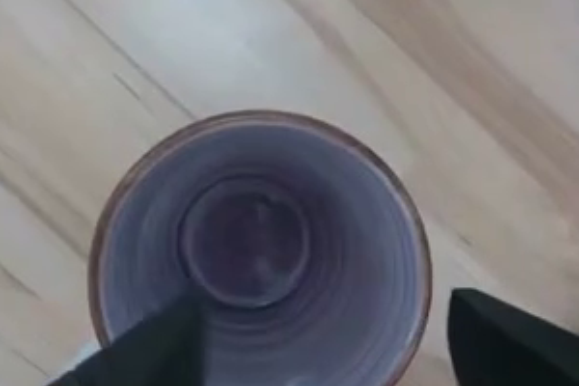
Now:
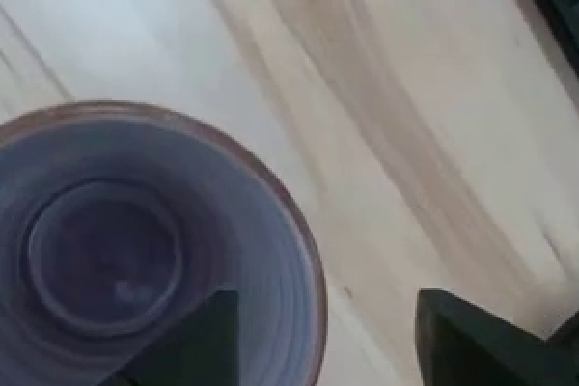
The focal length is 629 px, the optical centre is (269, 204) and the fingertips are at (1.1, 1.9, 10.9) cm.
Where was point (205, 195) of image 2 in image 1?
[315, 175]
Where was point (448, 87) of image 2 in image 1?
[527, 34]
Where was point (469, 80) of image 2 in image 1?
[547, 22]
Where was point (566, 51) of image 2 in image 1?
out of view
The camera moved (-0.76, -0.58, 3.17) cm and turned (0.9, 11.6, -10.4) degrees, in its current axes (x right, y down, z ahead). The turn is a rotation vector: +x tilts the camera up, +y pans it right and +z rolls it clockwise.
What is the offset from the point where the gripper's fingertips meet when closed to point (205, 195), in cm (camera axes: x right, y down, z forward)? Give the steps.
Match in image 1: (315, 175)
Lens distortion: small
Corrected for the turn = (315, 175) rotated by (-0.9, -11.6, 10.4) degrees = (191, 182)
Disparity in x = 191 − 205 = -14 px
Pixels from centre = 191 − 269 = -78 px
Depth = (focal length × move right − pixels from centre × move ahead) ÷ disparity = (629 × (-0.76) − (-78) × 3.17) ÷ (-14) = (-478.04 − (-247.26)) ÷ (-14) = -230.78 ÷ (-14) = 16.5 cm
Right of the camera = (x − centre x) × depth ÷ focal length = (205 − 269) × 16.5 ÷ 629 = -1.7 cm
Down from the camera = (y − centre y) × depth ÷ focal length = (195 − 204) × 16.5 ÷ 629 = -0.2 cm
From the fingertips = (right, down, depth) − fingertips = (-1.7, -0.2, 16.5) − (1.1, 1.9, 10.9) = (-2.8, -2.1, 5.6) cm
Between the fingers? no
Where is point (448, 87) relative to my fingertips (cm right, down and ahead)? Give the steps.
Match in image 1: (527, 34)
Lens distortion: small
Corrected for the turn = (527, 34) rotated by (-0.9, -11.6, 10.4) degrees = (411, 90)
Disparity in x = 411 − 448 = -37 px
Pixels from centre = 411 − 269 = 142 px
Depth = (focal length × move right − pixels from centre × move ahead) ÷ disparity = (629 × (-0.76) − 142 × 3.17) ÷ (-37) = (-478.04 − 450.14) ÷ (-37) = -928.18 ÷ (-37) = 25.1 cm
Right of the camera = (x − centre x) × depth ÷ focal length = (448 − 269) × 25.1 ÷ 629 = 7.1 cm
Down from the camera = (y − centre y) × depth ÷ focal length = (87 − 204) × 25.1 ÷ 629 = -4.7 cm
From the fingertips = (right, down, depth) − fingertips = (7.1, -4.7, 25.1) − (1.1, 1.9, 10.9) = (6.0, -6.6, 14.2) cm
Between the fingers? no
